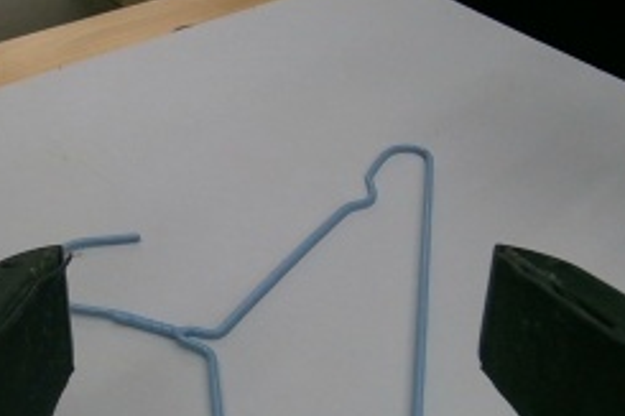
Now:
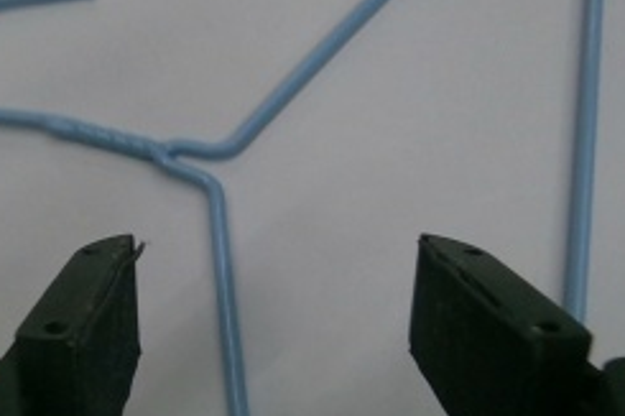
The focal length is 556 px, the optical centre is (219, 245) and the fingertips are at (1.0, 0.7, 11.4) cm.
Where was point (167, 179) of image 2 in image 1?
[182, 350]
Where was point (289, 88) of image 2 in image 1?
[254, 298]
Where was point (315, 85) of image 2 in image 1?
[269, 297]
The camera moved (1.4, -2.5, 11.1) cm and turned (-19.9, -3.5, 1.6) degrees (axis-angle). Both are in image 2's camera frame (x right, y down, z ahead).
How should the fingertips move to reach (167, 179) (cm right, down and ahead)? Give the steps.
Match in image 1: (182, 350)
Lens distortion: small
Without the rotation = (182, 350) rotated by (19.9, 3.5, -1.6) degrees = (217, 155)
Parallax in x = 217 - 167 = 50 px
Pixels from centre = 217 - 219 = -2 px
Depth = (focal length * move right - pixels from centre * move ahead) / parallax = (556 * 1.4 - (-2) * 11.1) / 50 = (778.4 - (-22.2)) / 50 = 800.6 / 50 = 16.0 cm
Right of the camera = (x - centre x) * depth / focal length = (167 - 219) * 16.0 / 556 = -1.5 cm
Down from the camera = (y - centre y) * depth / focal length = (179 - 245) * 16.0 / 556 = -1.9 cm
From the fingertips = (right, down, depth) - fingertips = (-1.5, -1.9, 16.0) - (1.0, 0.7, 11.4) = (-2.5, -2.6, 4.6) cm
Is that point where the fingertips would close? no
